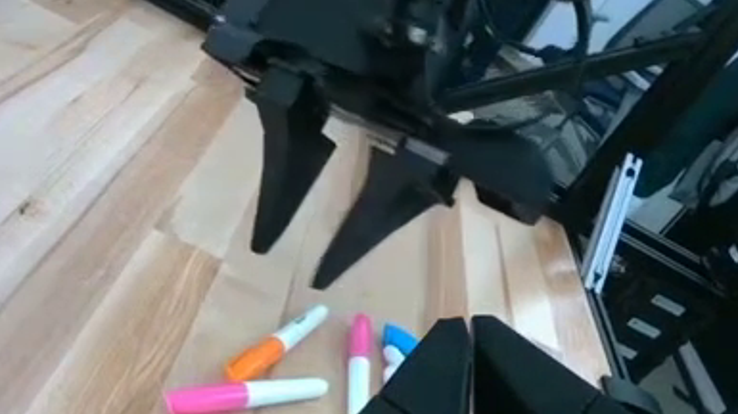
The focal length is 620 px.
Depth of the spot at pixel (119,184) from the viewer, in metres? 0.386m
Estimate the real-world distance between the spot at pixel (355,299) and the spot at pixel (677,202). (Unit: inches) 93.9in
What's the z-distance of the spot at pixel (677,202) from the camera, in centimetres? 243.2cm
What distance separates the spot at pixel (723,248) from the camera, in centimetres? 75.0cm
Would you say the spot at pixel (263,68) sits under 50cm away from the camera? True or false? true
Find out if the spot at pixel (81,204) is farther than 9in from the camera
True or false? true
